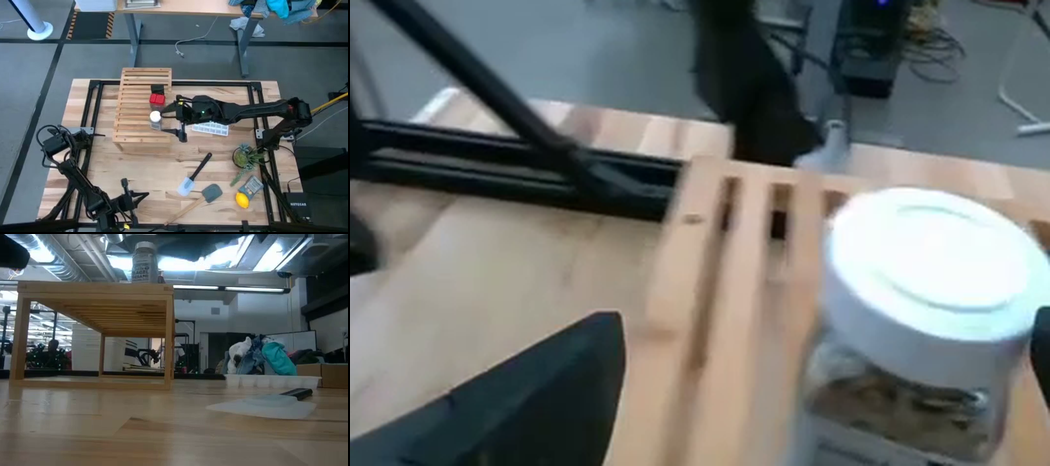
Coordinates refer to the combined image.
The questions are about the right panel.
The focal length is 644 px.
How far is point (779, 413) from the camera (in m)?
0.218
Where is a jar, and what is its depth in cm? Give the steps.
Location: (910, 376)
Endpoints: (808, 358), (1003, 429)
Span in the image = √((1003 - 808)² + (429 - 358)²) = 208 px
Actual span ≈ 3.9 cm
Depth = focal length · actual span / span in the image = 644 · 3.9 / 208 = 12.1 cm
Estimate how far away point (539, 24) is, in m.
2.780
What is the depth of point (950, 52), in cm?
311.4
